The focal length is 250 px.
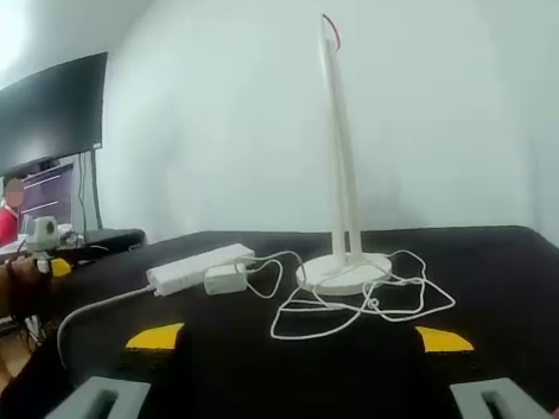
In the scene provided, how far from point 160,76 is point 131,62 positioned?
0.653 meters

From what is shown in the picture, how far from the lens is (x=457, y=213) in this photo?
51.9 cm

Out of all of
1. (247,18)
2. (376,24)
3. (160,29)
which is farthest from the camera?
(160,29)

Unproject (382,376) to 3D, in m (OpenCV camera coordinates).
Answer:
(0.074, 0.124, 0.144)

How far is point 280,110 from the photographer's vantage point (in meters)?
0.772

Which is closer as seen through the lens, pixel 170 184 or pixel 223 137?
pixel 223 137

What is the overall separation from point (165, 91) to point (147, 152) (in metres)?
0.369

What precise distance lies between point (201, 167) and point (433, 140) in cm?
87.7

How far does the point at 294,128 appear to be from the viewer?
0.753 m

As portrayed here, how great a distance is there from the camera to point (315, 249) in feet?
1.787

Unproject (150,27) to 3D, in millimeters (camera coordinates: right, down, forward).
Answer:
(-946, -1279, 1253)

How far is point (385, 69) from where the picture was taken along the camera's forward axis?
568 mm

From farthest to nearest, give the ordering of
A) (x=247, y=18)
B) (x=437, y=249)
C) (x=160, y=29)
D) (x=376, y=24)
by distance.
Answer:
1. (x=160, y=29)
2. (x=247, y=18)
3. (x=376, y=24)
4. (x=437, y=249)

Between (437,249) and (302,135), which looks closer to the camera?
(437,249)

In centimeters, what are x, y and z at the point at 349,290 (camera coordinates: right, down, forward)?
(8.7, 10.2, 29.7)

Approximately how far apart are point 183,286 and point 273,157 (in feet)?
1.779

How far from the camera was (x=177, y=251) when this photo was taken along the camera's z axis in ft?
2.269

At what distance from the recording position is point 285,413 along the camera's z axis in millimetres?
129

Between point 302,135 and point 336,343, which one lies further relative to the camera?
point 302,135

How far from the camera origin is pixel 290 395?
147 millimetres

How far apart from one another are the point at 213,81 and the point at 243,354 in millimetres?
1018

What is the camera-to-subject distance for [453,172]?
512mm

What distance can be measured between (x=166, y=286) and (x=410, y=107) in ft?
2.213
